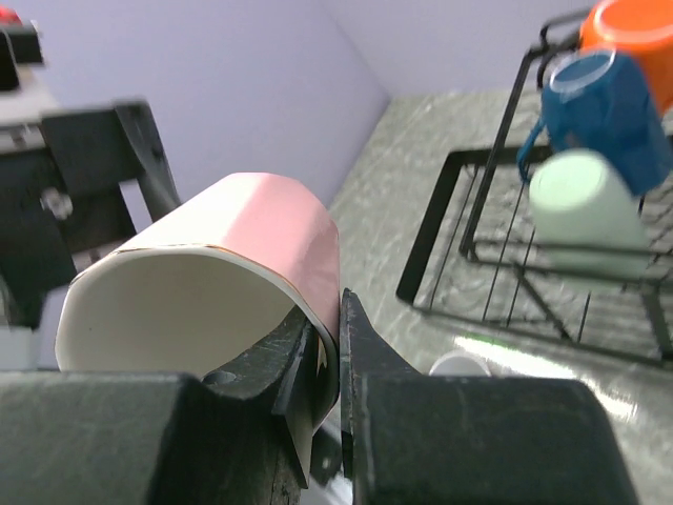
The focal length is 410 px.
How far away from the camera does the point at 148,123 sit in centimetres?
26.6

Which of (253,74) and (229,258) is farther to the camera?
(253,74)

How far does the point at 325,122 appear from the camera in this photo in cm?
95.0

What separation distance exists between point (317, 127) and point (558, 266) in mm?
712

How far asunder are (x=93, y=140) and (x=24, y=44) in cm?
5.9

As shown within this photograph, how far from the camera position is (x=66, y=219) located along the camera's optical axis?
0.843ft

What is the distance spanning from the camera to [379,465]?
1.18 inches

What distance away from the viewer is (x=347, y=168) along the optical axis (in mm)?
1014

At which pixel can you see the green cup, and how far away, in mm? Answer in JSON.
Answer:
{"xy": [587, 200], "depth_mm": 279}

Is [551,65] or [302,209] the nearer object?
[302,209]

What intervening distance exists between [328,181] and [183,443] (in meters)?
0.973

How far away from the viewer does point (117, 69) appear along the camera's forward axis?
67.6 centimetres

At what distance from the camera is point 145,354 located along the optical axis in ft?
0.477

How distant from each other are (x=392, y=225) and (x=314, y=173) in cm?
25.0

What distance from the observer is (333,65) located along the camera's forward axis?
3.072 feet

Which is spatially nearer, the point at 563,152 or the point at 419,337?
the point at 563,152

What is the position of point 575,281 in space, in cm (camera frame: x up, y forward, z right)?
(-2.6, 33.5, 18.9)

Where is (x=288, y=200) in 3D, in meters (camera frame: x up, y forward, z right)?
(0.019, 0.162, -0.022)
